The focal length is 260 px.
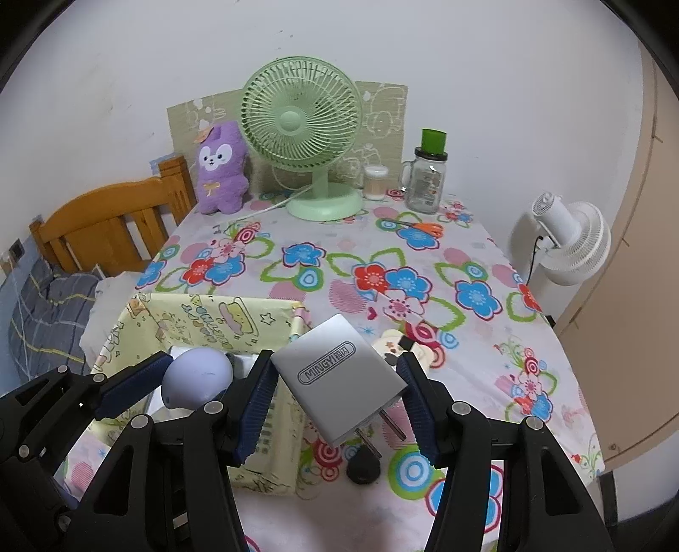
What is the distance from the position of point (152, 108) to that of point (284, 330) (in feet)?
2.27

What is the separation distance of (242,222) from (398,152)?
41.0cm

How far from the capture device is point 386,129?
53.4cm

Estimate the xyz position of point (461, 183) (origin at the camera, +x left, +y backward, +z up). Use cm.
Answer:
(-34.3, -62.5, 29.9)

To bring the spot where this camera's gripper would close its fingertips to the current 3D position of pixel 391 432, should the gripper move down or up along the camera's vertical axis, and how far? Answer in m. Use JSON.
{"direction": "down", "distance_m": 0.101}

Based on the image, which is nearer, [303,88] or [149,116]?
[303,88]

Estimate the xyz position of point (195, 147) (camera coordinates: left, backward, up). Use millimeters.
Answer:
(362, -525, 366)

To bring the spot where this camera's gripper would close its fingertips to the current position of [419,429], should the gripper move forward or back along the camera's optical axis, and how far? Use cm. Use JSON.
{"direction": "back", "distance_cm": 5.0}

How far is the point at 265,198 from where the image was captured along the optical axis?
597mm

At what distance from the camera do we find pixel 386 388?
0.304 ft

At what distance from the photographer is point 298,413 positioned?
0.18 metres

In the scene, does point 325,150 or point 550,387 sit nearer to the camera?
point 550,387

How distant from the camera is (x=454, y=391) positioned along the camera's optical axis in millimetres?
252

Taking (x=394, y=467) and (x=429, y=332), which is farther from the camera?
(x=429, y=332)

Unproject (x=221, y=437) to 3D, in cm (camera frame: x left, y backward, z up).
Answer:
(3.5, -6.5, -4.5)

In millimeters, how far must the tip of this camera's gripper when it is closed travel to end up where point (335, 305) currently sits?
217

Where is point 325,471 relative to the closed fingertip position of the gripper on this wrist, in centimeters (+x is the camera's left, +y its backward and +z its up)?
(1.2, -6.9, -12.9)

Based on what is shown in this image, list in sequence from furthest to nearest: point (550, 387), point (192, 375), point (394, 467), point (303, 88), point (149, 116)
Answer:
point (149, 116) > point (303, 88) > point (550, 387) > point (394, 467) > point (192, 375)

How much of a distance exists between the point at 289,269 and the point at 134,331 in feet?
0.81

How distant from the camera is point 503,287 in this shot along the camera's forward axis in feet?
1.22

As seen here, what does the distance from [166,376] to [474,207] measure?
80.4cm

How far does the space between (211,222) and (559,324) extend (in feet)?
5.25

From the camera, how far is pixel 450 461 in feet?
0.20

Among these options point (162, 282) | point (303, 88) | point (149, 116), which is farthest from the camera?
point (149, 116)

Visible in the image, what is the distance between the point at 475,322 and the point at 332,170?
49.1cm

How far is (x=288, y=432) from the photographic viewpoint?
15.0 centimetres

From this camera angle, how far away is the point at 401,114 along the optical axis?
1.656ft
